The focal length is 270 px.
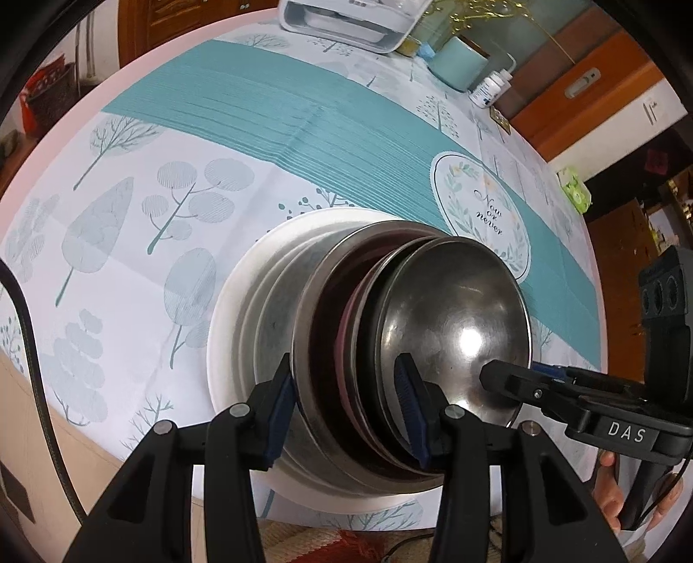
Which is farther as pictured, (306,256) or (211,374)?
(306,256)

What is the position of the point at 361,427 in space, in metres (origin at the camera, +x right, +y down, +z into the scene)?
(0.007, 0.054, 0.099)

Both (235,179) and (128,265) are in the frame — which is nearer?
(128,265)

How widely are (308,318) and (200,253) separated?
0.337ft

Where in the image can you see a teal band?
[259,108]

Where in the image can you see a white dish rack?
(346, 17)

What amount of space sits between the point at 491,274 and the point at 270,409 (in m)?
0.127

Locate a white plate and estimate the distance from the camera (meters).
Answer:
(229, 312), 0.142 meters

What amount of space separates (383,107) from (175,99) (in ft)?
0.861

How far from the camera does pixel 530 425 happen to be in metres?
0.061

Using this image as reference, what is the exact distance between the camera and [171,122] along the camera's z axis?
0.176 m

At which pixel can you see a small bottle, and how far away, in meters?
[489,90], 0.420 meters

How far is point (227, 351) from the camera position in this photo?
0.445ft

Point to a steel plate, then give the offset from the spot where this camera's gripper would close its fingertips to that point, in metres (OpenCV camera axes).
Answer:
(269,303), offset (-0.044, -0.029, 0.023)

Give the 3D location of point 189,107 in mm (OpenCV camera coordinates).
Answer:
(-157, -190, 187)

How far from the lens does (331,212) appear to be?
18.6cm

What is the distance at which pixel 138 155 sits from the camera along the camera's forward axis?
156 millimetres

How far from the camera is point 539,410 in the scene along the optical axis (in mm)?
253

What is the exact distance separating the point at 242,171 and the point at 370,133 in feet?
0.518

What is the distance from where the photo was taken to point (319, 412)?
10.3 cm

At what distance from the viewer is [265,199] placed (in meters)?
0.191

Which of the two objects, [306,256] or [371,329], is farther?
[306,256]

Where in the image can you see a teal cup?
(458,60)
